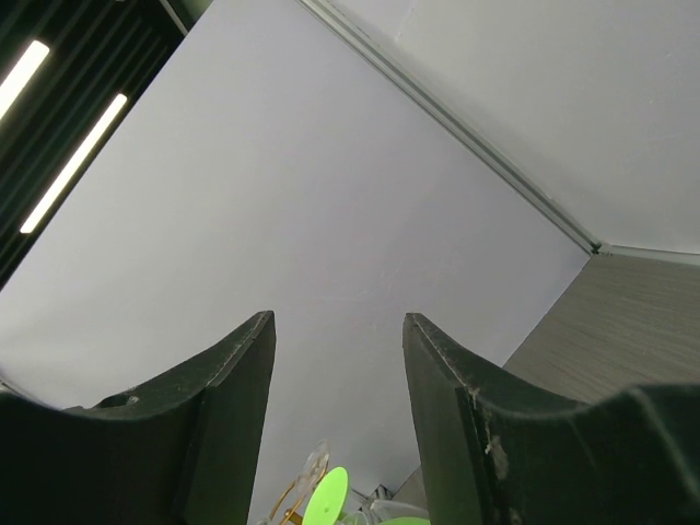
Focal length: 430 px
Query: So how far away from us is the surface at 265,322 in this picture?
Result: Approx. 13.2 centimetres
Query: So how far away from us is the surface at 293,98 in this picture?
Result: Approx. 87.7 centimetres
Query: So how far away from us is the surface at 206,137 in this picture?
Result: Approx. 87.1 centimetres
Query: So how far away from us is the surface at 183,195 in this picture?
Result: Approx. 88.1 centimetres
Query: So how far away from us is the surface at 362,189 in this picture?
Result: Approx. 90.9 centimetres
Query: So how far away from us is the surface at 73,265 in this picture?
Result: Approx. 87.9 centimetres
